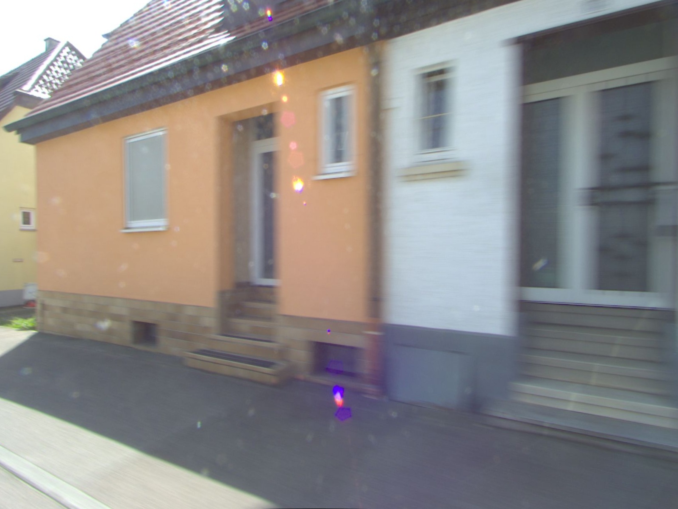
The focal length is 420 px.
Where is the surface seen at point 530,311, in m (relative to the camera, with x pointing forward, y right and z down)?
(4.30, 1.91, 0.55)

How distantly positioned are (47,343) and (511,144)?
7.38 meters

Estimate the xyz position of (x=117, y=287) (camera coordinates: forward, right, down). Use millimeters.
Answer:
(6583, -3637, 512)

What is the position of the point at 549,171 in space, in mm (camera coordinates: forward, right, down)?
(4272, 2075, -790)

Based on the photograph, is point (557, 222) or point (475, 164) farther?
point (557, 222)

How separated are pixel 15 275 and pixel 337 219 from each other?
12.7 metres

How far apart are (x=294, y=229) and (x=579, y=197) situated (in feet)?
9.54

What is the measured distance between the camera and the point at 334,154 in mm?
4654

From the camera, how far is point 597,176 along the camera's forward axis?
13.4 feet

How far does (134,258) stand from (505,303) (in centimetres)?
533

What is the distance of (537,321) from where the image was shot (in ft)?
14.2

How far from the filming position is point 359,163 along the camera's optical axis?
14.4 ft

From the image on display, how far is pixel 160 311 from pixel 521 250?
191 inches

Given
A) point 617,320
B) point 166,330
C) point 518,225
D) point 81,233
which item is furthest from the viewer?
point 81,233

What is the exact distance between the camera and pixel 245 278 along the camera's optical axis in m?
6.06

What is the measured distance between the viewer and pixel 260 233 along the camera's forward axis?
608 centimetres

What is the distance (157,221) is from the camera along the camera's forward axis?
20.1 feet

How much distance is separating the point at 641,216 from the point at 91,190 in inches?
300

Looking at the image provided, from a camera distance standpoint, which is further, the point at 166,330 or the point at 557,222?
the point at 166,330

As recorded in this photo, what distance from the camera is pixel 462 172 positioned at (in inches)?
155

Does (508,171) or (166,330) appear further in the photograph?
(166,330)

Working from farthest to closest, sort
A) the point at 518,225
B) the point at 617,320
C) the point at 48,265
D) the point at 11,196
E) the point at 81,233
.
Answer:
the point at 11,196, the point at 48,265, the point at 81,233, the point at 617,320, the point at 518,225

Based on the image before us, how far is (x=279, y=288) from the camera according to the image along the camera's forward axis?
4.91 meters
